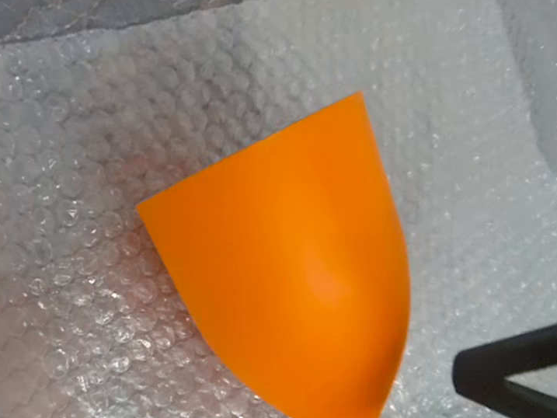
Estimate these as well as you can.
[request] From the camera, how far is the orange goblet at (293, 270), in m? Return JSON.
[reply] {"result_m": 0.157}
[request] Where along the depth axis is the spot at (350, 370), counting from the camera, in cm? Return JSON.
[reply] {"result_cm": 17.0}
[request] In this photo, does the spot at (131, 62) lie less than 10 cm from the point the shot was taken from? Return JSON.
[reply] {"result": false}
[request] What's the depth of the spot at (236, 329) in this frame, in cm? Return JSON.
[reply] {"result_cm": 16.2}
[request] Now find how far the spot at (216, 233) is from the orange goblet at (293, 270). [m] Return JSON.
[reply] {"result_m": 0.025}
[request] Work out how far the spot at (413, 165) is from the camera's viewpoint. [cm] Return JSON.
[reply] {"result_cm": 32.1}
